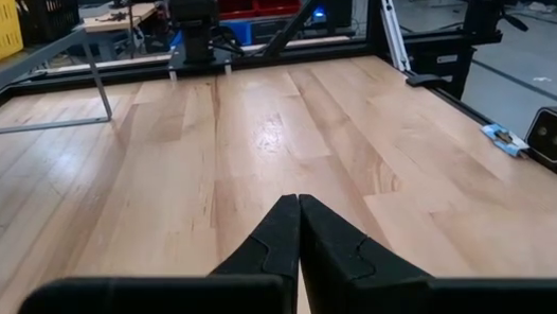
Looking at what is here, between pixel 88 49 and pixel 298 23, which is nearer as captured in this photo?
pixel 88 49

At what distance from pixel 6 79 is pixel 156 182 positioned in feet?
0.536

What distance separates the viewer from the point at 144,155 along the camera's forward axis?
417mm

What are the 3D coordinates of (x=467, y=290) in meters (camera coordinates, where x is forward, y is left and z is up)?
(0.035, -0.019, -0.014)

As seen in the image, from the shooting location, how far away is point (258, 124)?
471mm

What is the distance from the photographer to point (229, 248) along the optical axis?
0.922ft

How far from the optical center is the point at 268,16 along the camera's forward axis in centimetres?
374.3

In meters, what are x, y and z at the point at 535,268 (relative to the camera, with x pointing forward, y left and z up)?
(0.248, -0.182, -0.079)

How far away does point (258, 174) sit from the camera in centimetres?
36.9

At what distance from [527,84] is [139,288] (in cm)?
320.3

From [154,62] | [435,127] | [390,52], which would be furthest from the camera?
[154,62]

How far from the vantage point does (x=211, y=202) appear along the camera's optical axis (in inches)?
13.16

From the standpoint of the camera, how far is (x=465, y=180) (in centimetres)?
34.1

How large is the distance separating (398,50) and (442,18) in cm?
369.3

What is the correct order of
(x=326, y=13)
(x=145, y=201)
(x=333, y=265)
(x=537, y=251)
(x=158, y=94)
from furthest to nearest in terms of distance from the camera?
(x=326, y=13), (x=158, y=94), (x=145, y=201), (x=537, y=251), (x=333, y=265)

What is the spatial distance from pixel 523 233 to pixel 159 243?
29.7 cm

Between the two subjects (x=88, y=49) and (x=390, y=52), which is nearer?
(x=88, y=49)

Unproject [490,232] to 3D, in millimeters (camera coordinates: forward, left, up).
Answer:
(280, -171, -61)

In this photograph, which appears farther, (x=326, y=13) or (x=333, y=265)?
(x=326, y=13)

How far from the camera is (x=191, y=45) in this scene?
0.653 m

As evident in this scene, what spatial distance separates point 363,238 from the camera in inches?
2.97

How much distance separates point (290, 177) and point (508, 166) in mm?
225

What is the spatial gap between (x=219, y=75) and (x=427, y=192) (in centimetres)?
46.3
